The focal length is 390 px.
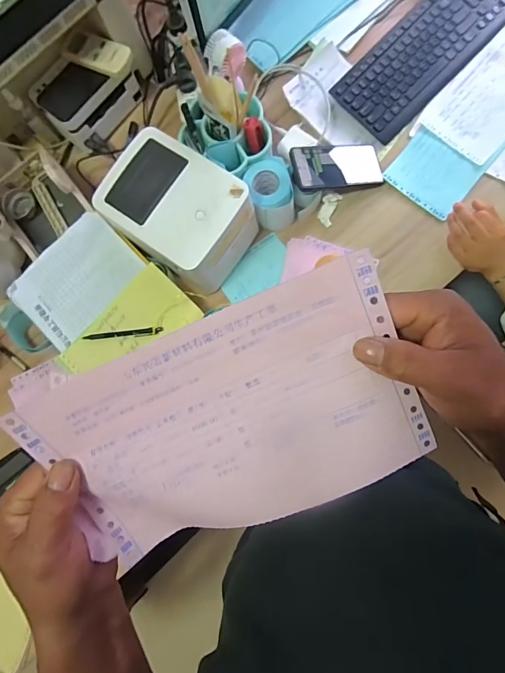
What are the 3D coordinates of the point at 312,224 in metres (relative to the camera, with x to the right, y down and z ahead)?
(0.109, -0.200, 0.708)

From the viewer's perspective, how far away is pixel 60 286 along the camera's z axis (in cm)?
71.2

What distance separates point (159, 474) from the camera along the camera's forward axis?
0.833 feet

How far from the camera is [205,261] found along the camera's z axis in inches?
23.79

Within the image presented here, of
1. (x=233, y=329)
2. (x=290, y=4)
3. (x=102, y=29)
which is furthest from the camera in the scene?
(x=290, y=4)

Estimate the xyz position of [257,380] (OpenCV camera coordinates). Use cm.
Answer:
(0.3, 2.8, 24.2)

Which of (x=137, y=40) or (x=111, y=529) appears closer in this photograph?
(x=111, y=529)

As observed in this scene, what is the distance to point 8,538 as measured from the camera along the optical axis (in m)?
0.250

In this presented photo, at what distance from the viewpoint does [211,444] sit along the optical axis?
9.75 inches

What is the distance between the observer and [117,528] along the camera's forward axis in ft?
0.912

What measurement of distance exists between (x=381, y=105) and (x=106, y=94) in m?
0.509

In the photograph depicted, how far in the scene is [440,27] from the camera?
746mm

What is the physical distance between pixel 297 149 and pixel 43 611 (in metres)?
0.688

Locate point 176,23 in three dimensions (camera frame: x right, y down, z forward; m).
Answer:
(-0.143, -0.591, 0.773)

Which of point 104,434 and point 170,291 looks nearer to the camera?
point 104,434

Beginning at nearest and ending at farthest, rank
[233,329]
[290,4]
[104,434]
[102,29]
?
[233,329]
[104,434]
[102,29]
[290,4]

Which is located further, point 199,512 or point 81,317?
point 81,317

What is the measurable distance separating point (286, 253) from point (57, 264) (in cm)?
41.1

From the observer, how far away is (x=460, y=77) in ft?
2.414

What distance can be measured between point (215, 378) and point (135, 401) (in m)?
0.053

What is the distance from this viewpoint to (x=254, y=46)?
2.516 feet

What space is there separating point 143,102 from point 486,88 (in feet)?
2.147

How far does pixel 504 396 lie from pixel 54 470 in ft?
0.911
